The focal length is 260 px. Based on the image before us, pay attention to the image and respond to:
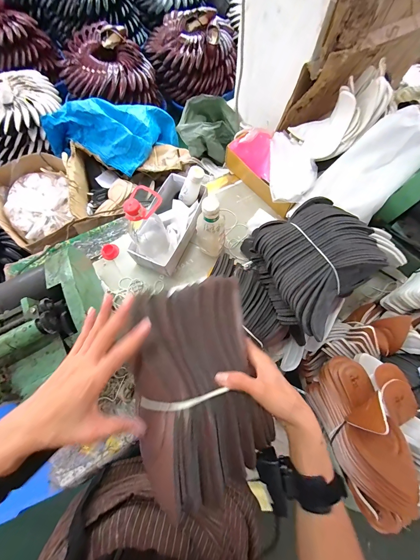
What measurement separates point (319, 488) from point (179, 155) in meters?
1.376

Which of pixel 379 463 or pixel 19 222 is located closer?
pixel 379 463

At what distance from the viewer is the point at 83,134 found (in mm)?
1291

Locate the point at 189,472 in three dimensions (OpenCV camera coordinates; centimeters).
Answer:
(-2.1, 19.8, 26.3)

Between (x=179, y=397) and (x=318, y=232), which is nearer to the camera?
(x=179, y=397)

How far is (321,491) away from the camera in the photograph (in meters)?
0.294

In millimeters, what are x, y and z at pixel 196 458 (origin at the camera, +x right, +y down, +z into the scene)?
(-14, 190, 271)

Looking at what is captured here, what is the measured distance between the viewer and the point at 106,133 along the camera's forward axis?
1.223 meters

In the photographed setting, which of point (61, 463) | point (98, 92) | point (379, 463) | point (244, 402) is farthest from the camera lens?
point (98, 92)

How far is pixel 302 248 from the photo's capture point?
0.560 meters

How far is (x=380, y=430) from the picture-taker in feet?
1.312

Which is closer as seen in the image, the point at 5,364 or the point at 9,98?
the point at 5,364

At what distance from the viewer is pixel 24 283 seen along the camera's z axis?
544 millimetres

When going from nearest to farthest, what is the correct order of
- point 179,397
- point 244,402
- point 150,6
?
1. point 179,397
2. point 244,402
3. point 150,6

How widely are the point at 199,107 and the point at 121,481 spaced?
123.3cm

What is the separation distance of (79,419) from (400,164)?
0.838 metres

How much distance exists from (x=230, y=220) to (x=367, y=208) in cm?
37.3

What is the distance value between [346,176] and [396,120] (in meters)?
0.151

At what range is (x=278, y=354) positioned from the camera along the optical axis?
67.7 centimetres

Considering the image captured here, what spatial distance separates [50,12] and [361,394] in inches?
100.06

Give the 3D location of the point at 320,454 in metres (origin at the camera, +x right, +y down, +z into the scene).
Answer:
(0.128, 0.202, 0.297)

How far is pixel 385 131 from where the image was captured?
0.616 m

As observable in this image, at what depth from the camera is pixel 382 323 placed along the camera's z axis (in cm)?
58.5
